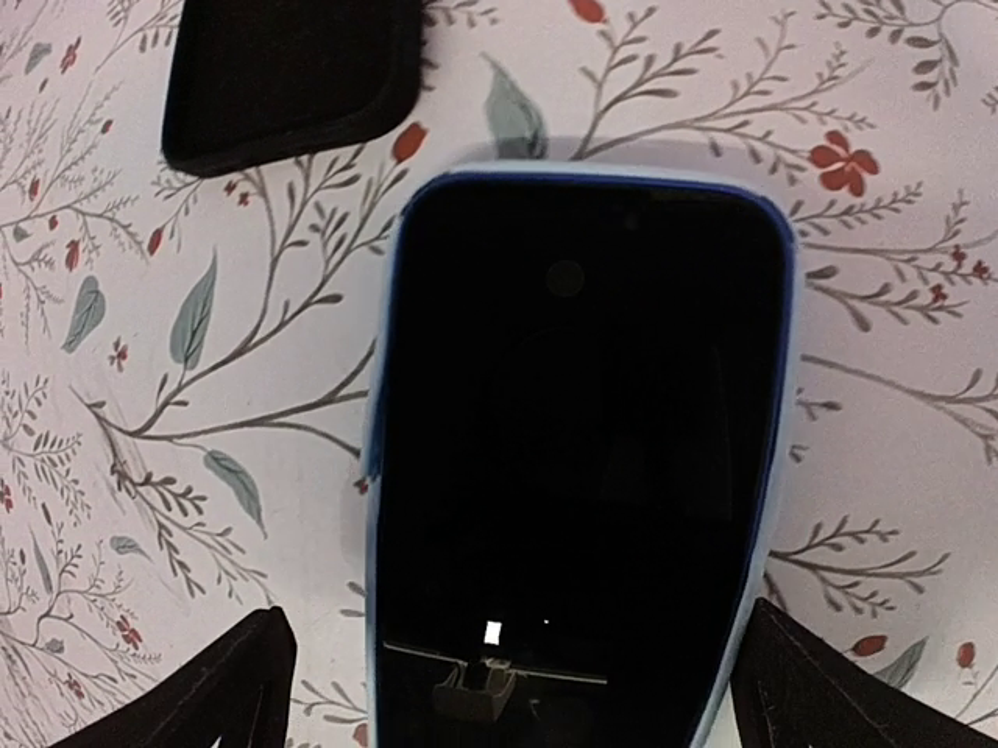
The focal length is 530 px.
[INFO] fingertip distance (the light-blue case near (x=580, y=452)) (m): 0.040
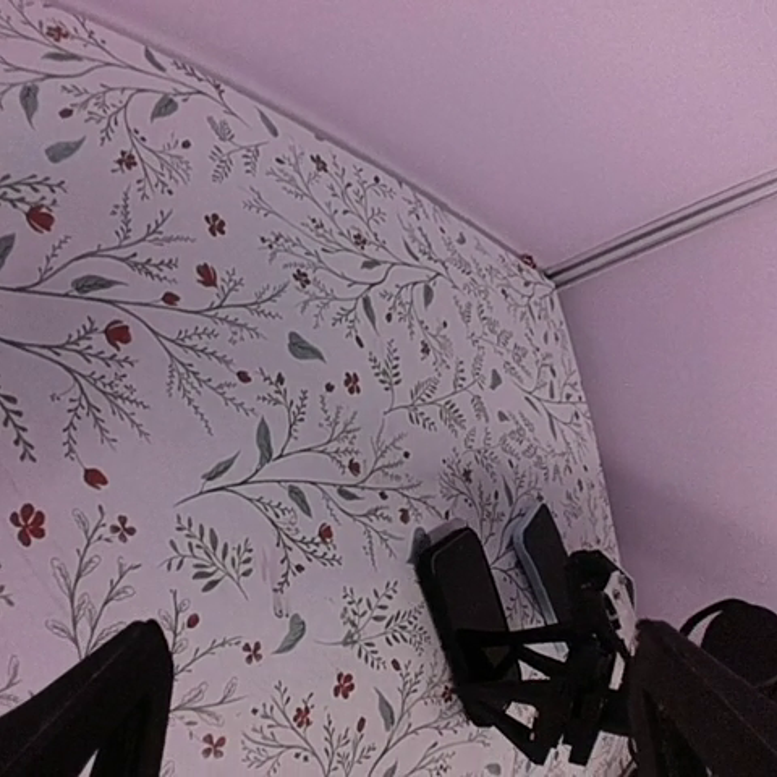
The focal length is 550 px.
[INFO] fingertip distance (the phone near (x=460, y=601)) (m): 0.313
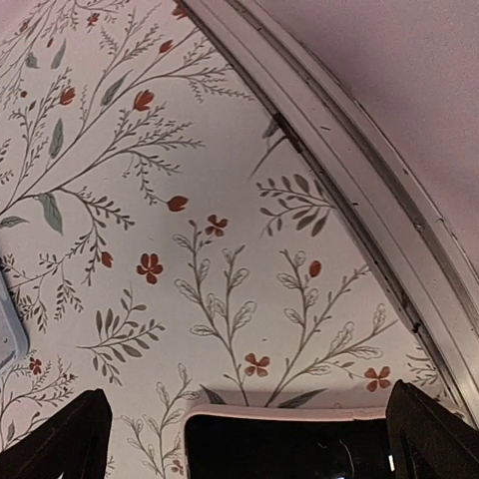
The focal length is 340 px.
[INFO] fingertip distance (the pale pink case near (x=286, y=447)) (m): 0.077
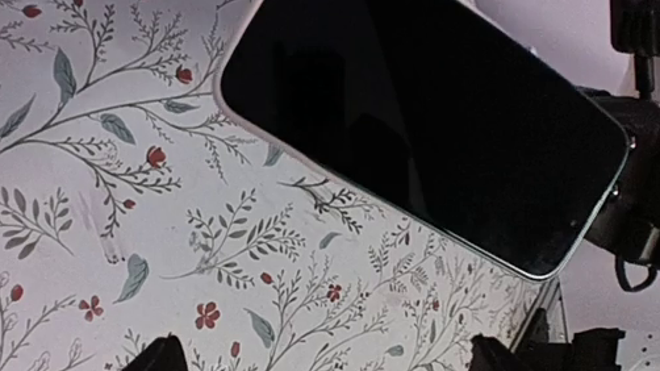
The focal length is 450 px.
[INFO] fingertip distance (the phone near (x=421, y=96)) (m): 0.087
